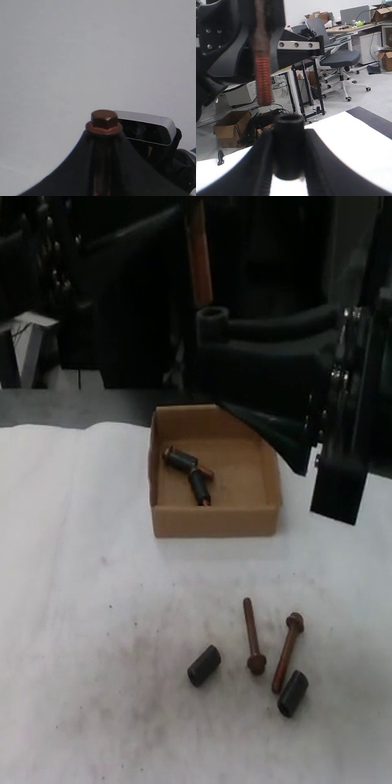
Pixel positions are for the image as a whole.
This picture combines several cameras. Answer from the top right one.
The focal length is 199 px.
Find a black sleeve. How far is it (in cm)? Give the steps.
Location: (288, 155)
Endpoints: (288, 113), (288, 180)
Size in pixels = 180 - 113 = 67 px
Physical size ≈ 3.5 cm
Distance = focal length × physical size / size in pixels = 199 × 3.5 / 67 = 10.4 cm
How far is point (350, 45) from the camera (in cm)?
341.7
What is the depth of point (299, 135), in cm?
10.7
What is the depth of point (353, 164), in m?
0.566
